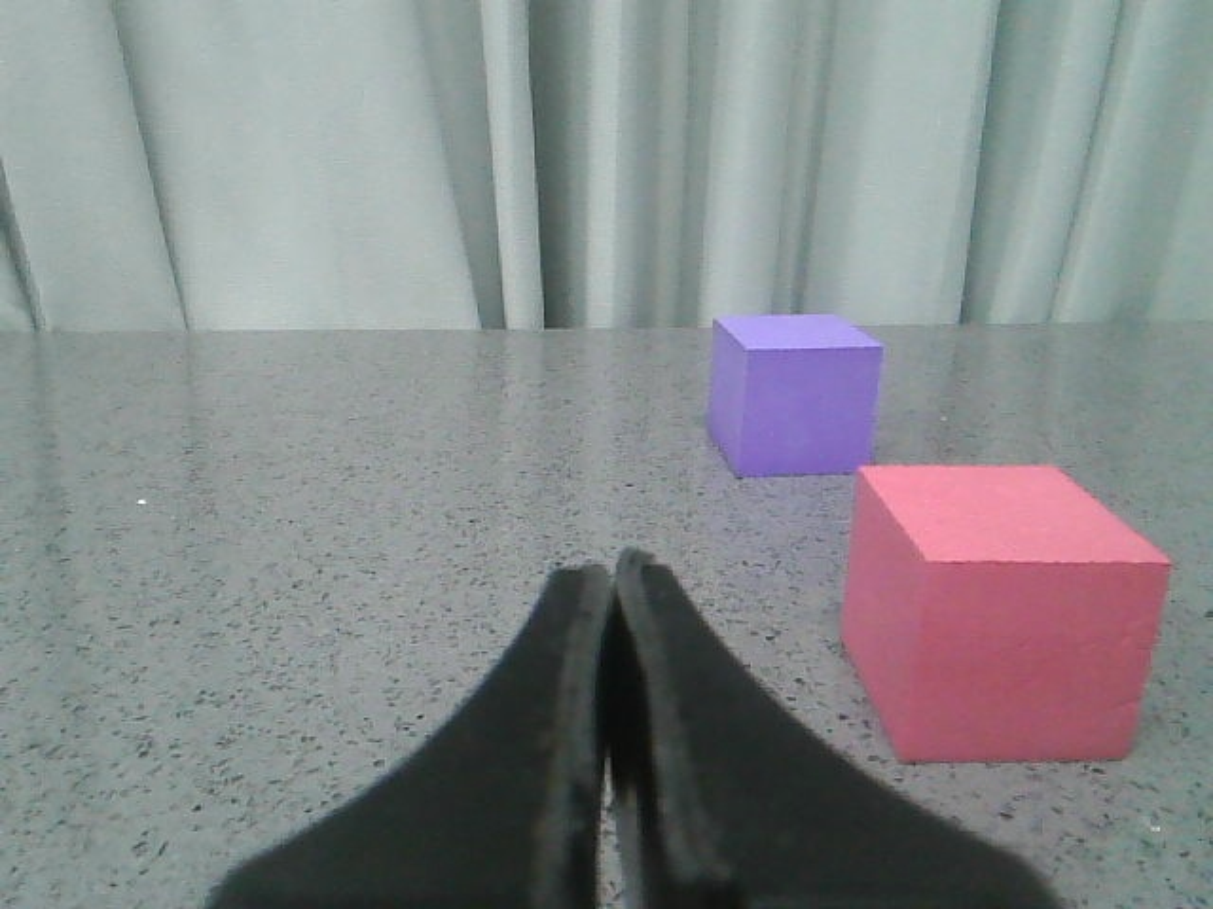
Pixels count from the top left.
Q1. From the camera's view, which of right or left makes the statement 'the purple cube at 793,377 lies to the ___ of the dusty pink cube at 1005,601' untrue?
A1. right

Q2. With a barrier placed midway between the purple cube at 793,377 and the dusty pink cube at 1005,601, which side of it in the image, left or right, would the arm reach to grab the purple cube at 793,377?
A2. left

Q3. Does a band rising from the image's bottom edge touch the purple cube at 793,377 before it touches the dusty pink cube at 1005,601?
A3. no

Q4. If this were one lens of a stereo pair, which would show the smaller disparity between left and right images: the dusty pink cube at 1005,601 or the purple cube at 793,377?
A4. the purple cube

